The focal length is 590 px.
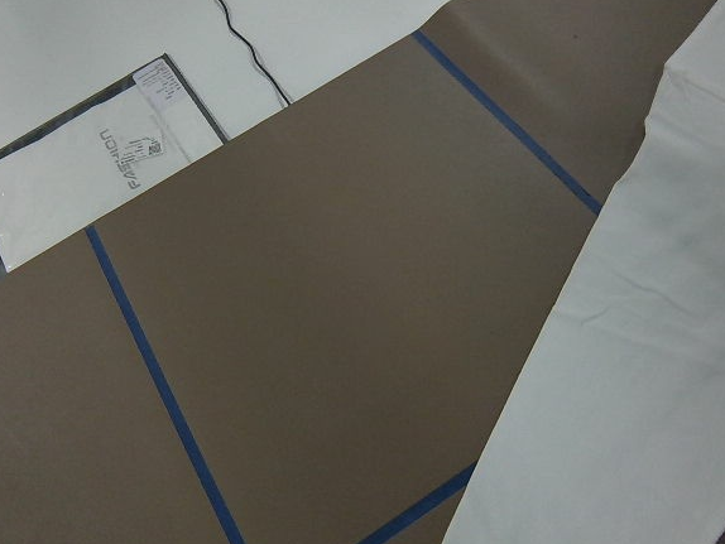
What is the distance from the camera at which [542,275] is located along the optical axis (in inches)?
19.68

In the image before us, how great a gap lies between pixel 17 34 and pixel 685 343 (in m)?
0.99

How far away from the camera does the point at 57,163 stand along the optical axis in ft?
2.51

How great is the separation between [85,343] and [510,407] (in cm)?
37.7

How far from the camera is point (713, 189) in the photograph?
51.3 centimetres

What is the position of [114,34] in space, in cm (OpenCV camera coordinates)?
(-36.6, -35.1, 86.2)

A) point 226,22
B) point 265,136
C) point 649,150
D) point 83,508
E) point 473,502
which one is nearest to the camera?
point 473,502

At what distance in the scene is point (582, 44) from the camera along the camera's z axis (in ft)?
1.97

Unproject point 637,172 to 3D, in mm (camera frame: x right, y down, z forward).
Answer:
(245, -89, 530)

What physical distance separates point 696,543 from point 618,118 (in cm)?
36.5

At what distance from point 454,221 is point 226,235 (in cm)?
21.4

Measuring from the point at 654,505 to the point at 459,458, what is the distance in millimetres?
137

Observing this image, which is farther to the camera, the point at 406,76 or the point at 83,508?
the point at 406,76

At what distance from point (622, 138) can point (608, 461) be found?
29.3 centimetres

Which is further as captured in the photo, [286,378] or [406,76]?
[406,76]

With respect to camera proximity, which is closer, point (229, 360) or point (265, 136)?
point (229, 360)

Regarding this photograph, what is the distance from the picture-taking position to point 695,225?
19.70 inches

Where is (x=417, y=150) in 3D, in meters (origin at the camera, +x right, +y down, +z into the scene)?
(0.053, -0.118, 0.573)

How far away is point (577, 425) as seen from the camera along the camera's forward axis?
0.44 meters

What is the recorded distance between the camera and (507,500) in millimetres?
427

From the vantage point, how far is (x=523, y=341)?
1.568ft

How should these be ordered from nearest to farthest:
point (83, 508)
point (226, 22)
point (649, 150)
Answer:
point (83, 508) < point (649, 150) < point (226, 22)

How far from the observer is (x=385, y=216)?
545 mm
